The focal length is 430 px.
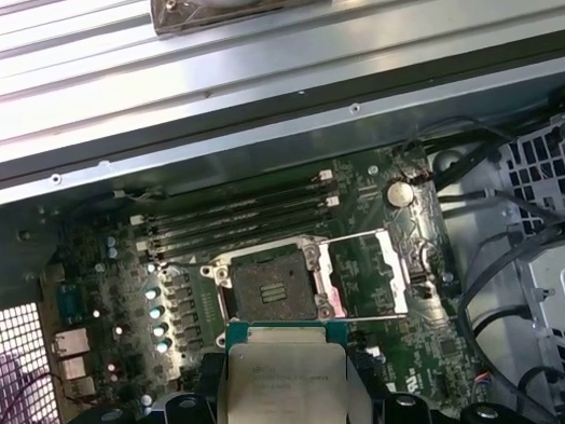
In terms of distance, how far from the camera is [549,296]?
0.845 ft

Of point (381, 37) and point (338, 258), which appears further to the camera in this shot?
point (381, 37)

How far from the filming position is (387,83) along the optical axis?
0.193 m

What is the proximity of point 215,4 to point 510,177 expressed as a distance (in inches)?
11.09

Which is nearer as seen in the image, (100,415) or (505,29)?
(100,415)

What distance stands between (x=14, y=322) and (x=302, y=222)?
0.209 meters

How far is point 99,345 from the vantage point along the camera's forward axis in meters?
0.324

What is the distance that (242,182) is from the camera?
1.104 ft

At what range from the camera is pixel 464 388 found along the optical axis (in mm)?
333

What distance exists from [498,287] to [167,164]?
0.289 m

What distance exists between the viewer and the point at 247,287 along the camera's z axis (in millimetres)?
330

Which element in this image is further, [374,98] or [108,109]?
[108,109]

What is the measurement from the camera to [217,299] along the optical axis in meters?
0.330

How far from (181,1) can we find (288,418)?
33.7 cm

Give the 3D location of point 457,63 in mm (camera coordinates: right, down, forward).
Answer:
(79, -67, 194)

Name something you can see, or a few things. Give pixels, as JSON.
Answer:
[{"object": "cpu cover", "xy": [363, 237]}]

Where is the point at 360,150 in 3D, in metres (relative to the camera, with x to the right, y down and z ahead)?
(0.061, -0.049, 0.341)

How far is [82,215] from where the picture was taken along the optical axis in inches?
12.30
